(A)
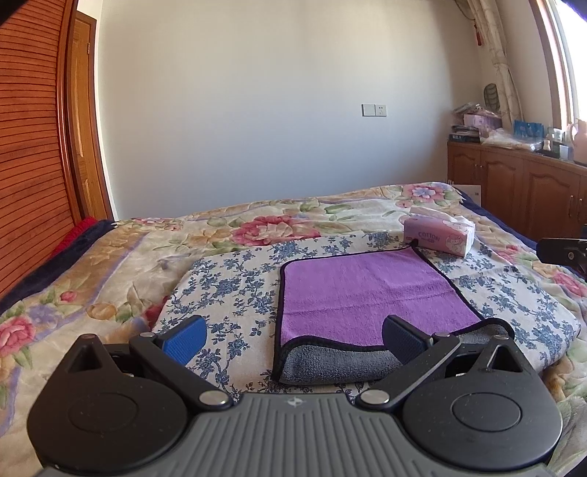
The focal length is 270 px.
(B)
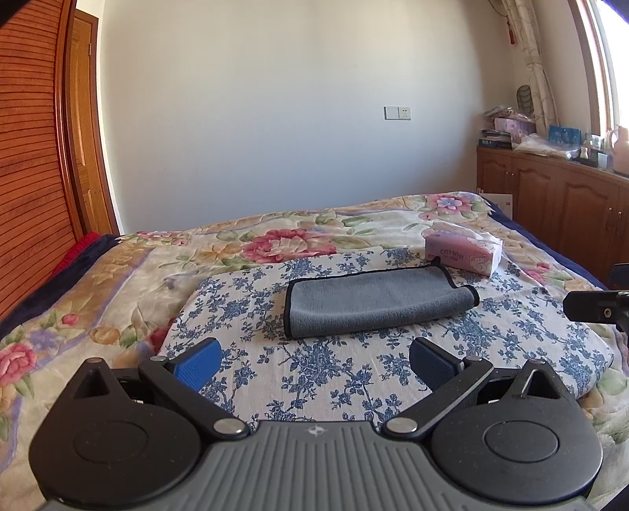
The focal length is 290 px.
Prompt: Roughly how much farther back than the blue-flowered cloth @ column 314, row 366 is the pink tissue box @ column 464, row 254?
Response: 0.183 m

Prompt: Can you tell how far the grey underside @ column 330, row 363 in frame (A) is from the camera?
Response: 0.267 m

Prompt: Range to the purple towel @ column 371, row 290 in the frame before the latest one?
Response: 0.424 m

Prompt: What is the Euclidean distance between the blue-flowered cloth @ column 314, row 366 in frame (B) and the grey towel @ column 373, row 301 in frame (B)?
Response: 0.164 m

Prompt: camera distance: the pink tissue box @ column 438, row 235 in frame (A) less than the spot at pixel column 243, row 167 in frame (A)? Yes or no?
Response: Yes

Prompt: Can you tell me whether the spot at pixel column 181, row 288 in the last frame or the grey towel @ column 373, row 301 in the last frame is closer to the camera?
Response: The grey towel @ column 373, row 301 in the last frame

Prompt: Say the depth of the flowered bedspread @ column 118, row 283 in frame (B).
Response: 0.611 m

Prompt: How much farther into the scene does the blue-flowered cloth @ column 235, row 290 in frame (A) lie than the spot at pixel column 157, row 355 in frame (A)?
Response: 0.402 m

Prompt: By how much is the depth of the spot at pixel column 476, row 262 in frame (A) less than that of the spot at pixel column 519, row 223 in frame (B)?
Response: 0.908 m

